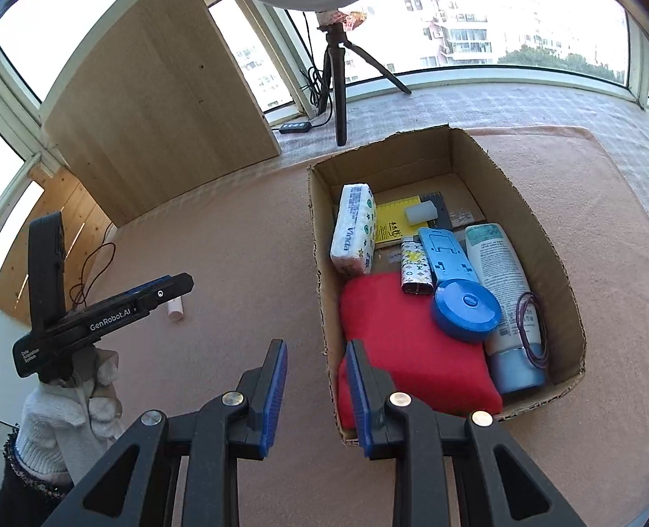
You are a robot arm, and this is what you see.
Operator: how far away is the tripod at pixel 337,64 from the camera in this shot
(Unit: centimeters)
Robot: 32.6 centimeters
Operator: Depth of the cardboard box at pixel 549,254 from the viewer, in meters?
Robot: 0.147 meters
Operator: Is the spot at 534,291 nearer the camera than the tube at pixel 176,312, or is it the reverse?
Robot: The spot at 534,291
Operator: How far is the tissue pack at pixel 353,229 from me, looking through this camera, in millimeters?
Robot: 216 millimeters
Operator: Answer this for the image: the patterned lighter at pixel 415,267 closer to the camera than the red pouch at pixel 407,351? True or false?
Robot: False
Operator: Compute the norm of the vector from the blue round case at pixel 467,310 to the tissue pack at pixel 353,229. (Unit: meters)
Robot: 0.107 meters
